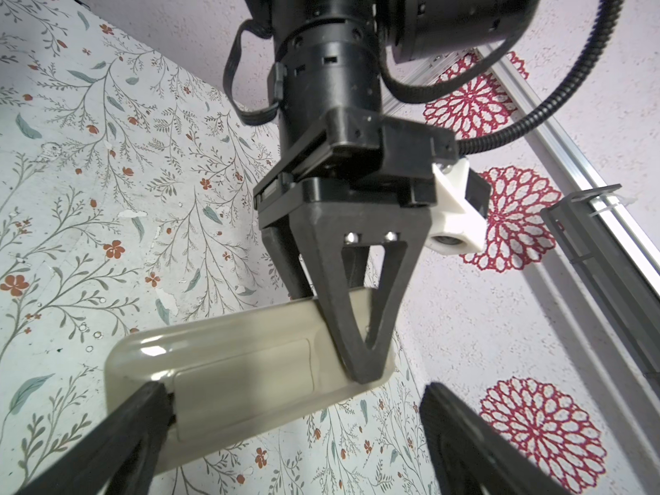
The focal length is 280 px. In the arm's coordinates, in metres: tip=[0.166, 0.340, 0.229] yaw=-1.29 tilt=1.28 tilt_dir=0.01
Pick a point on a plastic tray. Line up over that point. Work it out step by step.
Plastic tray: at (245, 363)
Going straight down, the gripper lands at: (249, 411)
Error right in the picture ≈ -0.008 m
Error up in the picture ≈ 0.014 m
Picture right, in the arm's axes = (cos(yaw), sin(yaw)) = (cos(-1.29), sin(-1.29)) = (0.277, -0.961)
Picture up, in the arm's axes = (-sin(yaw), cos(yaw)) = (0.961, 0.277)
Move = error right · picture right + error up · picture up = -0.008 · (0.277, -0.961) + 0.014 · (0.961, 0.277) = (0.011, 0.012) m
Target = tip + move = (0.166, 0.340) + (0.011, 0.012) = (0.177, 0.352) m
Distance to move = √(0.011² + 0.012²) = 0.016 m
Lined up to begin with (within 0.02 m)? 0.016 < 0.02, so yes
